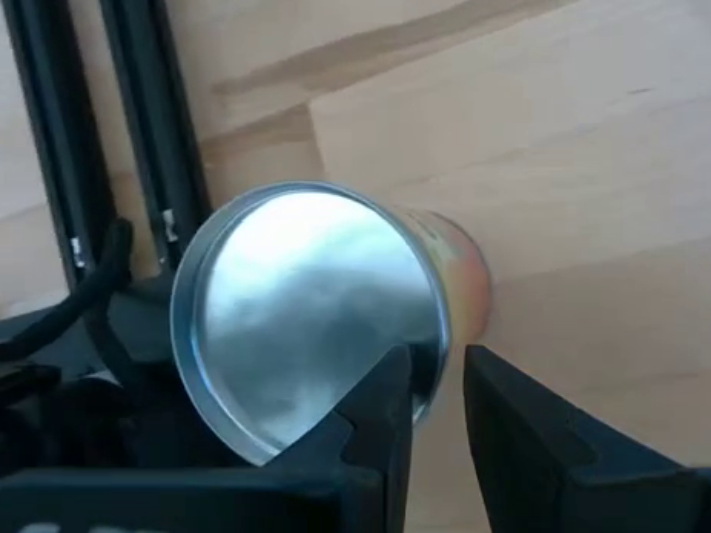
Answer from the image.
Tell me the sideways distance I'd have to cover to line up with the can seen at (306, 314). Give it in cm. Left 3.0 centimetres
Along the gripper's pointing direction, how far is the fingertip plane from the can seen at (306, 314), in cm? 1.8 centimetres
